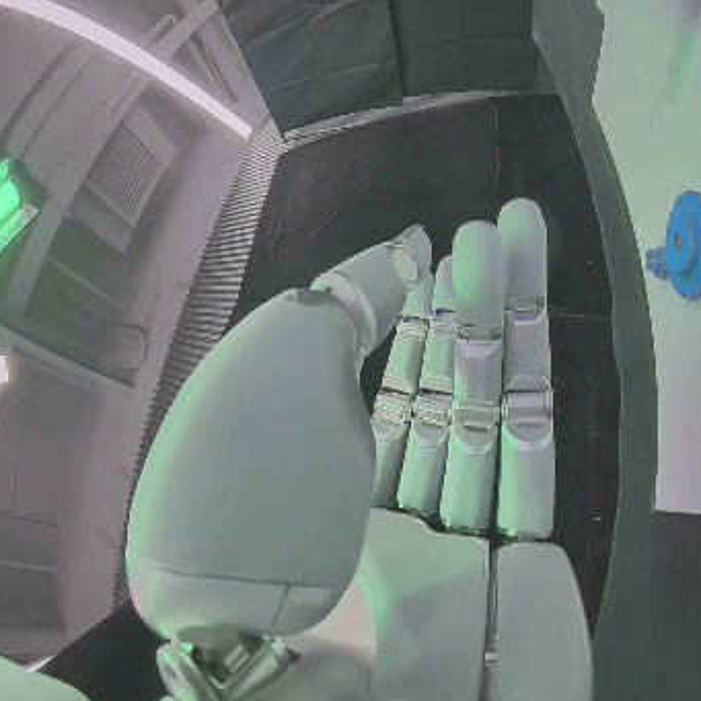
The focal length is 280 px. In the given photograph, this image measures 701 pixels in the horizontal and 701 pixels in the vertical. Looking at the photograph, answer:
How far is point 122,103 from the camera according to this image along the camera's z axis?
968 mm

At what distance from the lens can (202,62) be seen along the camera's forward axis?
1.74 metres

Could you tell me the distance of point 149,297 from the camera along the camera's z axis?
1376 mm

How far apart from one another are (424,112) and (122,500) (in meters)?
2.14

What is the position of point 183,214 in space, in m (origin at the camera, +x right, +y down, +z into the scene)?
(-1.070, -0.701, 1.529)

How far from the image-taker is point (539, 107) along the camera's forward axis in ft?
2.58

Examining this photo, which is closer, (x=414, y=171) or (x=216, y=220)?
(x=414, y=171)

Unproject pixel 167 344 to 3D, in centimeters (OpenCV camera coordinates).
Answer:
(-95.6, -2.4, 127.7)

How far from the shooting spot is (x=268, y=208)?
46.89 inches

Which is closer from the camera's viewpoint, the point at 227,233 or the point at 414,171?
the point at 414,171

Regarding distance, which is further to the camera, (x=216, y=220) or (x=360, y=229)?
(x=216, y=220)

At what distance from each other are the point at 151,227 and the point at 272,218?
101.9 cm

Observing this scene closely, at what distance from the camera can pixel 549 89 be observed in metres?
0.79

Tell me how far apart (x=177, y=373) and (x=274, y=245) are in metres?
0.67

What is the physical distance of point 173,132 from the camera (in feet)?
5.00

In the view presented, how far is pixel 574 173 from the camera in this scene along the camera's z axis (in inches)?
26.77

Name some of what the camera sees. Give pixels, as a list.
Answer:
- blue gear [691, 239]

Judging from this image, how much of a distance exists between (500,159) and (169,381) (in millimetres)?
1596
